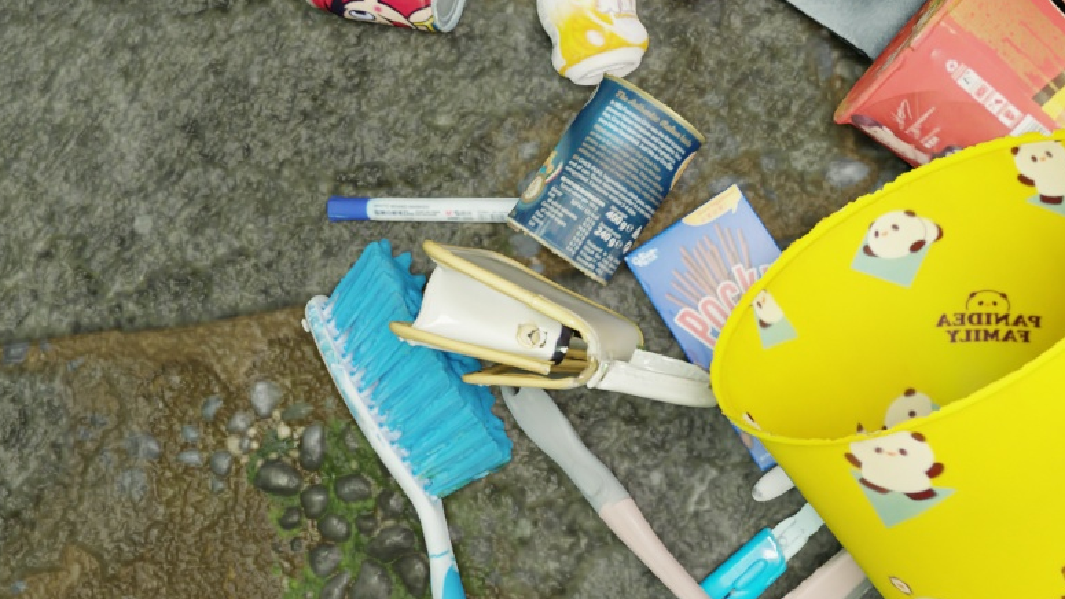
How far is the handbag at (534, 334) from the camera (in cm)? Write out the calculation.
Edges: (424, 251), (714, 396)
Physical size ≈ 18.6 cm
Apparent size = √((714 - 424)² + (396 - 251)²) = 324 px
Focal length ≈ 1260 px
Depth = focal length × physical size / apparent size = 1260 × 18.6 / 324 = 72.3 cm
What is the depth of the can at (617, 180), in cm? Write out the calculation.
Edges: (657, 99), (553, 253)
Physical size ≈ 11.4 cm
Apparent size = √((657 - 553)² + (253 - 99)²) = 186 px
Depth = focal length × physical size / apparent size = 1260 × 11.4 / 186 = 77.2 cm
